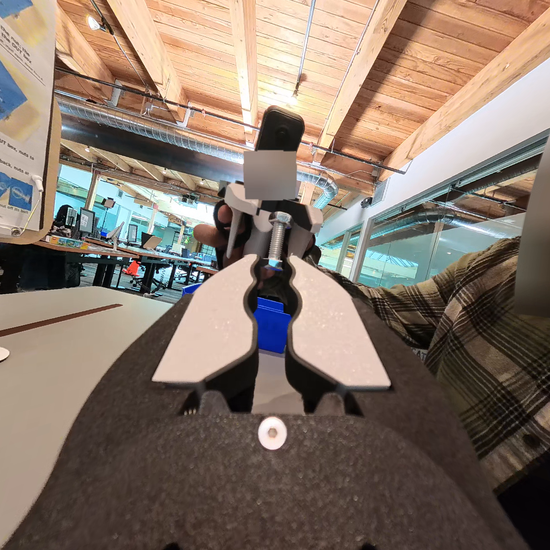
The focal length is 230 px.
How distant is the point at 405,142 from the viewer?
347.6 cm

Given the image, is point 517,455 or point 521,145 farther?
point 521,145

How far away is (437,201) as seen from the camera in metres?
3.433

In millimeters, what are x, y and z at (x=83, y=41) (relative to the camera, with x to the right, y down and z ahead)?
(-2652, -3223, 3191)

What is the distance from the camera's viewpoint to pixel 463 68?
7.612 ft

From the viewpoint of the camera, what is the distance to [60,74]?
3.854m

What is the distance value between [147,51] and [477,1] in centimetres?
327.5

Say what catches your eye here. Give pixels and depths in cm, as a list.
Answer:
- bolt (277,238): 13.8 cm

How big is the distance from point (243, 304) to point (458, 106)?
3657 millimetres

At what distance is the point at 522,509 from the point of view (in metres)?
0.223

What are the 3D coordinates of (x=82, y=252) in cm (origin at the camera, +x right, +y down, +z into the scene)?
(-168.0, -19.9, 201.9)

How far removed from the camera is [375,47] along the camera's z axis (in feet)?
6.764

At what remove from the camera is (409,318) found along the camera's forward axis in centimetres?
43.3

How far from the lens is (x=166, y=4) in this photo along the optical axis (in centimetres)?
246.2

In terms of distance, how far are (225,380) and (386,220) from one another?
4.756 metres

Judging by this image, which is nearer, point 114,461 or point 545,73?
point 114,461

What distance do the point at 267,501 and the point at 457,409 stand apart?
1.211 feet

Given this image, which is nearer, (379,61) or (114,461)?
(114,461)
